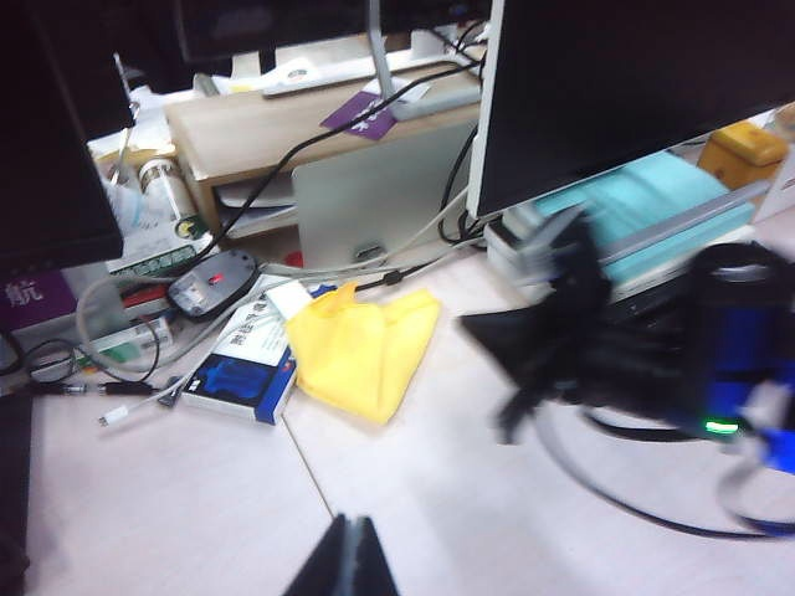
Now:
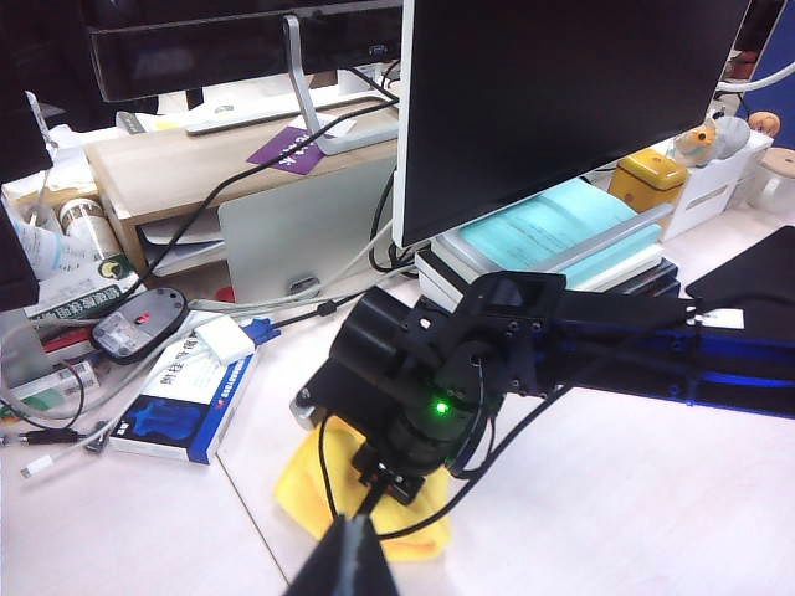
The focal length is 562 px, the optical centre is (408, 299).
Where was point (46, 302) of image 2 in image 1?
[126, 258]
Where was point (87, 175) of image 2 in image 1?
[166, 136]
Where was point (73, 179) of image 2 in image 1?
[152, 140]
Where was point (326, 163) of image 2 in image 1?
[398, 129]
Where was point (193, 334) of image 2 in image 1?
[262, 297]
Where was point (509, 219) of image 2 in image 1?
[589, 191]
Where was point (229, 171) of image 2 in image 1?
[302, 135]
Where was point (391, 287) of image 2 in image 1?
[459, 259]
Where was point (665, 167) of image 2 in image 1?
[762, 141]
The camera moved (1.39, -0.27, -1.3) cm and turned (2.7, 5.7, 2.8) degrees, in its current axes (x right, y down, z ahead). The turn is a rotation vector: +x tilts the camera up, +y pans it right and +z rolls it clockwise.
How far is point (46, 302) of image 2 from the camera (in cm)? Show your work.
Same point in image 1: (126, 258)
Lens distortion: small
Corrected for the turn = (126, 258) rotated by (-2.7, -5.7, -2.8) degrees = (52, 299)
Disparity in x = 52 - 46 = 6 px, too small to triangulate
Depth ≈ 60.9 cm
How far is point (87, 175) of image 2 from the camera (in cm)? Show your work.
Same point in image 1: (166, 136)
Lens distortion: small
Corrected for the turn = (166, 136) rotated by (-2.7, -5.7, -2.8) degrees = (93, 171)
Disparity in x = 93 - 87 = 6 px, too small to triangulate
Depth ≈ 81.9 cm
